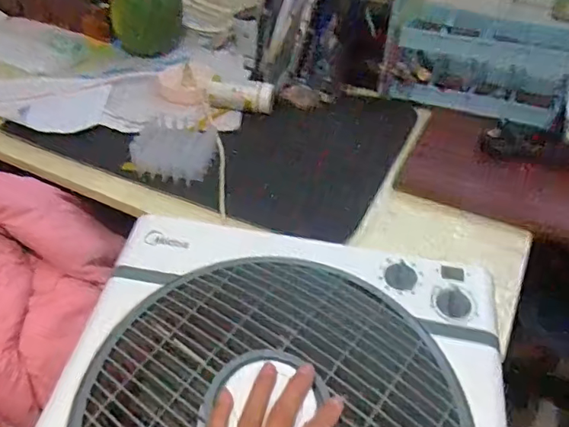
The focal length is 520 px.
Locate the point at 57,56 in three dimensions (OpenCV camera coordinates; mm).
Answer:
(-472, -326, 1058)

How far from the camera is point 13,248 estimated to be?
610 mm

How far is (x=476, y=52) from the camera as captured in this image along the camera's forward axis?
0.889m

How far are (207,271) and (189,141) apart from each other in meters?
0.287

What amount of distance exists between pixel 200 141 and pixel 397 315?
1.333 ft

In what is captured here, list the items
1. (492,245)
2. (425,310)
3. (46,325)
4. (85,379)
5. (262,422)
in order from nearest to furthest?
1. (262,422)
2. (85,379)
3. (425,310)
4. (46,325)
5. (492,245)

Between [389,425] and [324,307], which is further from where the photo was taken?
[324,307]

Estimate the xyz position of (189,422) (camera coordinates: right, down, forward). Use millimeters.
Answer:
(-79, 172, 426)

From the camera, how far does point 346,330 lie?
1.560 ft

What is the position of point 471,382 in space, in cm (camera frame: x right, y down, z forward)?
(16.0, 14.5, 46.2)

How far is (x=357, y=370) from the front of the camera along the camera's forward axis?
45.3 centimetres

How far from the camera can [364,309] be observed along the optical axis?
1.624 ft

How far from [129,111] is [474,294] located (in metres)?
0.623

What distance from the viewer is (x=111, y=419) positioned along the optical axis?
0.430 meters

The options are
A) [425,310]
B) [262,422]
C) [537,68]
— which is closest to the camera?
[262,422]

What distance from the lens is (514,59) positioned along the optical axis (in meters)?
0.871

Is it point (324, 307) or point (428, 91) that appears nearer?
point (324, 307)

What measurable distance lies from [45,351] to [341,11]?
0.667 m

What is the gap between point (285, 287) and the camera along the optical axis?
508 millimetres

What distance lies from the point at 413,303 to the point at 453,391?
93mm

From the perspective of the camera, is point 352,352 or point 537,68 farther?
point 537,68

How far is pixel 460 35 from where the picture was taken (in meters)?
0.881

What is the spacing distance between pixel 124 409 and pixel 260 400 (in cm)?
12.2
